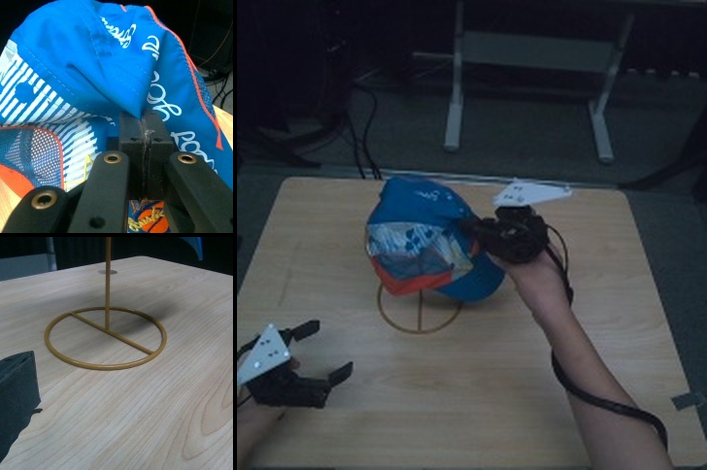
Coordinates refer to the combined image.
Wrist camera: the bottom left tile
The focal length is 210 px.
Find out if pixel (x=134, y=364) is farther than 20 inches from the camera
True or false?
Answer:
False
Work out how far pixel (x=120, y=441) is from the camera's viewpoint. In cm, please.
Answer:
Approximately 15.7 centimeters.
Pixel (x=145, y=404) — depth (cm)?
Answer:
It's roughly 18.7 centimeters from the lens.
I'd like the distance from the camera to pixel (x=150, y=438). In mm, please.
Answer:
160 millimeters, roughly.
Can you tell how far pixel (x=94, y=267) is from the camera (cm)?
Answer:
Its depth is about 57.0 centimeters.
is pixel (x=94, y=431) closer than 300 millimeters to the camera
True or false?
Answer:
True
